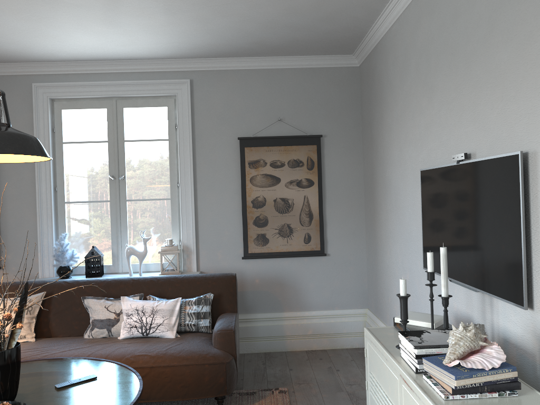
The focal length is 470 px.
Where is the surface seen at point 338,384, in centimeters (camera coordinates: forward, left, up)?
(354, -52, -140)

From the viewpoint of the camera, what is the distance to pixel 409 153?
3134 millimetres

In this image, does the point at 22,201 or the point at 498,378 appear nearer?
the point at 498,378

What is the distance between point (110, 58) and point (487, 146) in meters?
3.36

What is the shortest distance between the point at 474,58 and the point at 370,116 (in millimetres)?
1898

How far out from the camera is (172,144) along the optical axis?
14.4 ft

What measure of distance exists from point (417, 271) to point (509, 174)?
4.33 ft

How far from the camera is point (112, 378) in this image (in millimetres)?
2516

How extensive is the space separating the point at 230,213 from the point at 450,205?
2354 mm

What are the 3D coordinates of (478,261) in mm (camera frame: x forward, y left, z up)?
(2142, -955, -286)

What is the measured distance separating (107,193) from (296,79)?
2.07m

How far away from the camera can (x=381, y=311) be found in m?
3.99

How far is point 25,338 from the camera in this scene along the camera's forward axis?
3.46 meters

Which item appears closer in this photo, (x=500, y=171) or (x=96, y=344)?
(x=500, y=171)

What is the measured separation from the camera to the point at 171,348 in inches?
125

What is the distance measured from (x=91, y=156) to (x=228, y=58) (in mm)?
1568

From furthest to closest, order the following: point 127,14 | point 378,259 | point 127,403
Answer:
point 378,259 > point 127,14 > point 127,403

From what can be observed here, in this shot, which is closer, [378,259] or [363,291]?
[378,259]

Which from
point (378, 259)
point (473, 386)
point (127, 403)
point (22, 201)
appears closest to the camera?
point (473, 386)

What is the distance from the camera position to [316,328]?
4370 mm

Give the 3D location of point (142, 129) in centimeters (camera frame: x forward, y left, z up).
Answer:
(440, 120, 66)

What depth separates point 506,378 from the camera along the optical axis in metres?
1.53

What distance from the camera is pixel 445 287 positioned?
2.02 m
